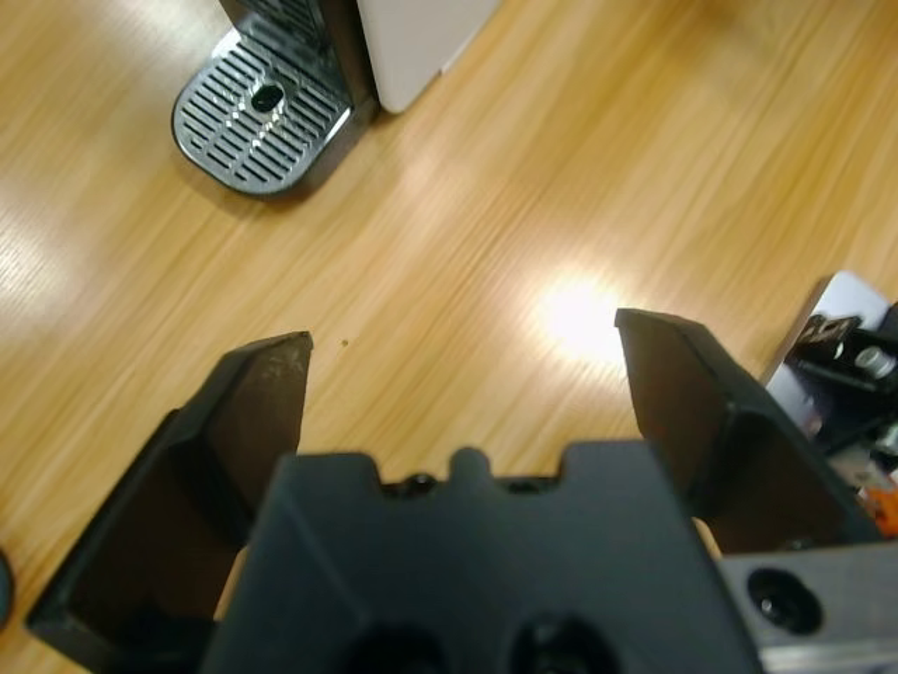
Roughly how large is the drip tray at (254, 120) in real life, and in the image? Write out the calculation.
Physical size ≈ 8.2 cm
Endpoints: (195, 77), (312, 163)
Size in pixels = √((312 - 195)² + (163 - 77)²) = 145 px
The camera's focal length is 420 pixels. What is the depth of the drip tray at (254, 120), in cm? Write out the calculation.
Depth = focal length × physical size / size in pixels = 420 × 8.2 / 145 = 23.8 cm
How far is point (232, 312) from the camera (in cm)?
24.2
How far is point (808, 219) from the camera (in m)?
0.260
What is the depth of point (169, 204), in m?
0.246
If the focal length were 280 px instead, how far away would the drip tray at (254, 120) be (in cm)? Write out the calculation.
Depth = focal length × physical size / size in pixels = 280 × 8.2 / 145 = 15.8 cm
